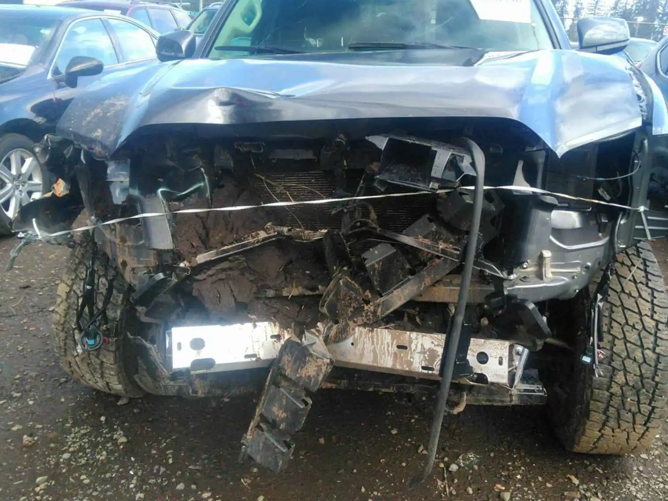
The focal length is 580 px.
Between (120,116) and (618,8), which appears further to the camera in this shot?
(618,8)

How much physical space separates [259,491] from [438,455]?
0.74 metres

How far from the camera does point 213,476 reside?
2300 millimetres

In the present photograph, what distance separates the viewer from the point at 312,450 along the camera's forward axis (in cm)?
243

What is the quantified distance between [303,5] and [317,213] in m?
1.58

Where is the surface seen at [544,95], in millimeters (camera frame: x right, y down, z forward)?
(678, -500, 1820)

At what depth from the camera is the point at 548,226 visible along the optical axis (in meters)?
1.84

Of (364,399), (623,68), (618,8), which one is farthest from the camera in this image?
(618,8)

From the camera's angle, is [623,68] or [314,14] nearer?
[623,68]

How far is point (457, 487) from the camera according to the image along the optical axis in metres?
2.22

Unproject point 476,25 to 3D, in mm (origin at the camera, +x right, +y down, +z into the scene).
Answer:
(703, -1108, 2802)

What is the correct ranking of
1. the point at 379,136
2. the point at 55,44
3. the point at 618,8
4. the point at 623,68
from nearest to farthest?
the point at 379,136 → the point at 623,68 → the point at 55,44 → the point at 618,8

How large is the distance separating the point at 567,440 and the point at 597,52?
1.92m

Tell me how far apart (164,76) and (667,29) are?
20.6 m

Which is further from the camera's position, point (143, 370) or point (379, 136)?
point (143, 370)

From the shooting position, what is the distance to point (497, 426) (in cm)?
257

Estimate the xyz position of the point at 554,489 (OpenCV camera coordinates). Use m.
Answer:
(0.85, 0.92, 2.22)

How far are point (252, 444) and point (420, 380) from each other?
2.31ft

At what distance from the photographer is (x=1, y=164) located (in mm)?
4420

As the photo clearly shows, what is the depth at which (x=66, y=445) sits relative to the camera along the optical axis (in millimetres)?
2472

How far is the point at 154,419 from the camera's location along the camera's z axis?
2.65 metres

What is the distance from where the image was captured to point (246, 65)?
2247 millimetres

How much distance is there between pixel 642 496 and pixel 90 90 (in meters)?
2.73
